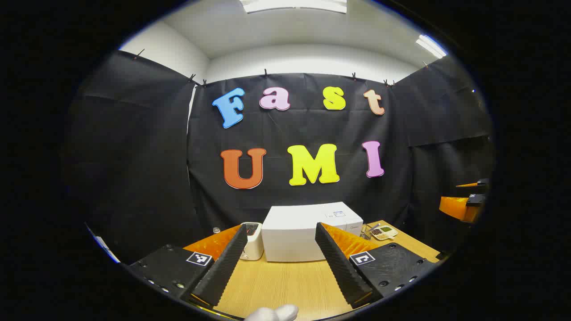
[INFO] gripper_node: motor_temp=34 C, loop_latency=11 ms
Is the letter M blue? No, the letter M is yellow.
Depth to the point at pixel (252, 240), please. Measure in mm. 487mm
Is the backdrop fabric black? Yes, it's black.
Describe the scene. A fisheye view shows a gripper with black and orange fingers over a light wooden table. A white box sits on the table in front of black curtains, with colourful letters spelling "Fast UMI" on them. The edges of the image are dark.
Would the spot at pixel (211, 141) be farther from the viewpoint than the point at pixel (308, 232)? Write 1 for yes and 0 for no. 1
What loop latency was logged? 11 ms
